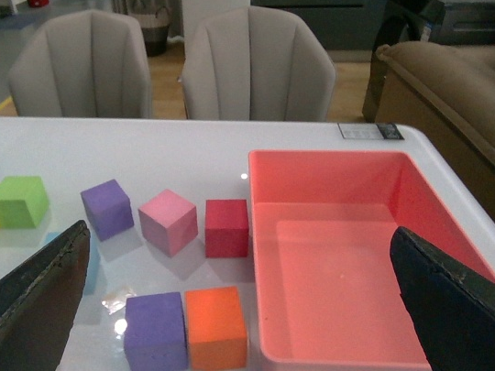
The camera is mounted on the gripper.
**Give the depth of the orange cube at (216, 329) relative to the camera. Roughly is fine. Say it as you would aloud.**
fifteen inches

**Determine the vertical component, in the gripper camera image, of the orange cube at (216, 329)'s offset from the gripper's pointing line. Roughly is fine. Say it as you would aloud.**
eleven inches down

